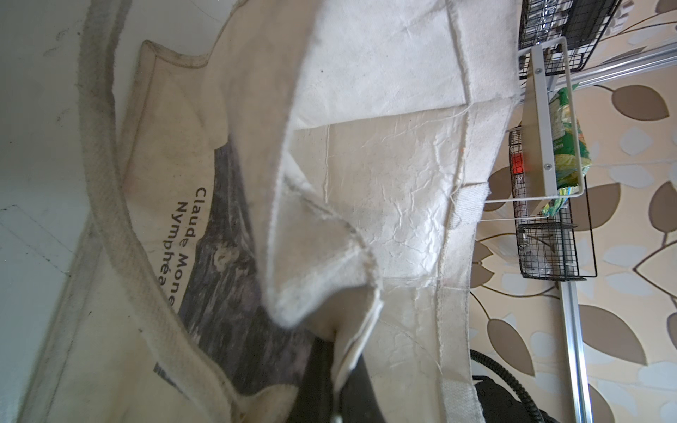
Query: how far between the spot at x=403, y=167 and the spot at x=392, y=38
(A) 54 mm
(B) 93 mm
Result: B
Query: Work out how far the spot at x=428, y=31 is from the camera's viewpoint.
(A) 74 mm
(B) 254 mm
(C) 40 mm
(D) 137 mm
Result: D
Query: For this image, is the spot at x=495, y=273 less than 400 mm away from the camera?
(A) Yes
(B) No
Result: B
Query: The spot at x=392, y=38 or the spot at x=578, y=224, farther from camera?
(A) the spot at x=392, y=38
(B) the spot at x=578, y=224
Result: B
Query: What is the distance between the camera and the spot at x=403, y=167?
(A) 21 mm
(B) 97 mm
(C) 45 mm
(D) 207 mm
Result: D
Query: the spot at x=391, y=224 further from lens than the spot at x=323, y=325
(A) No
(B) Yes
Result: B
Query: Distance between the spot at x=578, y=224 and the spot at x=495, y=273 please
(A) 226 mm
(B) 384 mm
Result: A
